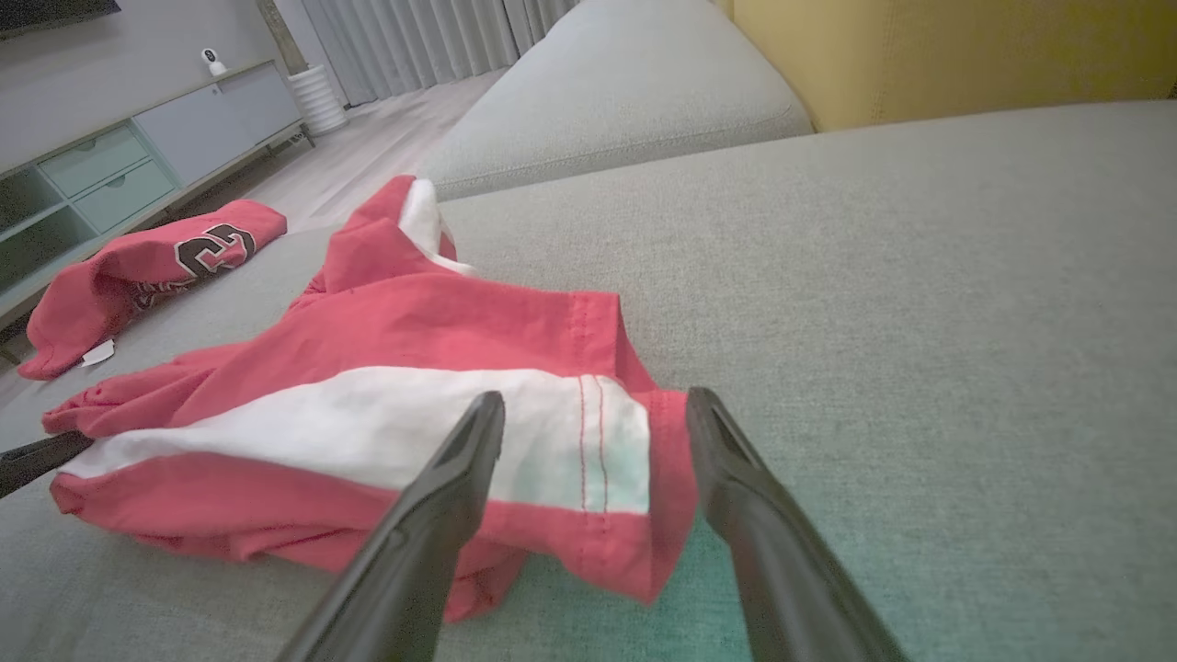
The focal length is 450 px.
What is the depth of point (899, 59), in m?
0.42
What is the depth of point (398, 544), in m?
0.07
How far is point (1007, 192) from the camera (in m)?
0.23
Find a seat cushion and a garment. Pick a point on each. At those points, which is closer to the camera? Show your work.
Seat cushion: at (644, 85), depth ≈ 61.8 cm
Garment: at (149, 265), depth ≈ 38.3 cm
Depths: 38.3 < 61.8
Closer: garment
